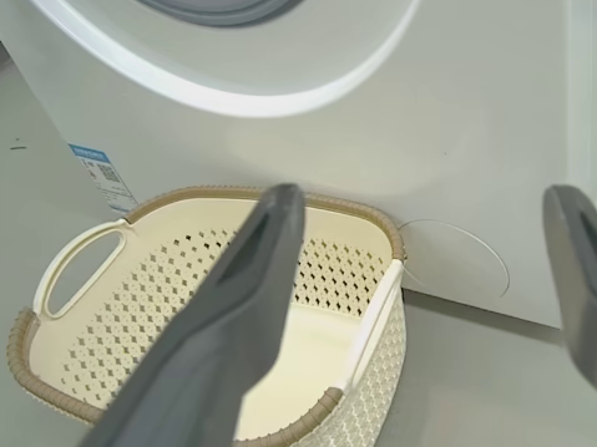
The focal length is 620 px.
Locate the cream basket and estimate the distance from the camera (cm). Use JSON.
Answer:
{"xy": [150, 287], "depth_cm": 63.0}

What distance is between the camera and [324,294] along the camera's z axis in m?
0.622

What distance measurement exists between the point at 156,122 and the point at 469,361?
0.377 meters

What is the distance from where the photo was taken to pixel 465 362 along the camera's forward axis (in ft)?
1.801

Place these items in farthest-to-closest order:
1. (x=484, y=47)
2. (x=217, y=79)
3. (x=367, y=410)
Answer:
(x=217, y=79), (x=367, y=410), (x=484, y=47)

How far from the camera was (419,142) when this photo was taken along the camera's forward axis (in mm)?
451

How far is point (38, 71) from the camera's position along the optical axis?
2.234 ft

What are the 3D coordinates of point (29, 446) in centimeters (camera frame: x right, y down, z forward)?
(-24.9, 20.9, 62.6)

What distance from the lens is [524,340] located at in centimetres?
54.6

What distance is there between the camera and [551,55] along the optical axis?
0.348 m

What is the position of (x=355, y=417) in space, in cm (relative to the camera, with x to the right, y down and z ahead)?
(4.1, 13.8, 43.8)

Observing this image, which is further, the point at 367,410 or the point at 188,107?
the point at 188,107

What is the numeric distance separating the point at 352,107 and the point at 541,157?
5.80 inches

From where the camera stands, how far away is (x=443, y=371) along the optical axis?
550 millimetres

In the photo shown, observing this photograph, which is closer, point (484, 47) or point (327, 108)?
point (484, 47)

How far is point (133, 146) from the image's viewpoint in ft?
2.235

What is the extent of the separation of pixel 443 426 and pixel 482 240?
161mm

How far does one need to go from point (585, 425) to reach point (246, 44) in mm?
416
